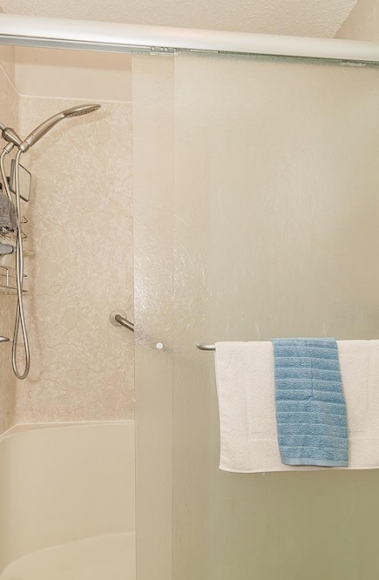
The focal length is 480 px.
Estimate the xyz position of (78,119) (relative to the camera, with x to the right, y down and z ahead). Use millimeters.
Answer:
(-528, -809, 2349)

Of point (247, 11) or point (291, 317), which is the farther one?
point (247, 11)

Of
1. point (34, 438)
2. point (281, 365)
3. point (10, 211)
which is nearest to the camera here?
point (281, 365)

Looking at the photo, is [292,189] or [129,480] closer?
[292,189]

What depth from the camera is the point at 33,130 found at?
222 cm

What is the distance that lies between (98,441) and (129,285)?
0.75m

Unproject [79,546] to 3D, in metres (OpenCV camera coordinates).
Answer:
(-0.47, 1.11, 2.03)

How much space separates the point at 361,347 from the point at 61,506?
1.51m

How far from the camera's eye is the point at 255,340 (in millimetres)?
1301

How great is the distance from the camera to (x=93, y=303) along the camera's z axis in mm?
2306

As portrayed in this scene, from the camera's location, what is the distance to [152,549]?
126 centimetres

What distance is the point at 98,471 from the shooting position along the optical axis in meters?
2.15

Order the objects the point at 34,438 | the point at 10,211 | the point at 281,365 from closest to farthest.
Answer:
the point at 281,365 < the point at 10,211 < the point at 34,438

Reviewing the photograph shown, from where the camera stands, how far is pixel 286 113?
136 centimetres

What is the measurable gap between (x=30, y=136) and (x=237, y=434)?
148 cm

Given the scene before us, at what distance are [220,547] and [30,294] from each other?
1458mm

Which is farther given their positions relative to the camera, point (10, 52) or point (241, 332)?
point (10, 52)

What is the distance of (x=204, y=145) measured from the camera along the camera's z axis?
132 cm

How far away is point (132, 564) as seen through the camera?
6.26ft

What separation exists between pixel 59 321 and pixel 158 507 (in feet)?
3.99

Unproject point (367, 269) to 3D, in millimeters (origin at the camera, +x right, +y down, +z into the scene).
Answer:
(501, -57, 1368)

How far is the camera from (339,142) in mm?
1380

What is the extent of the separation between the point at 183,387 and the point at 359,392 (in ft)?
1.56
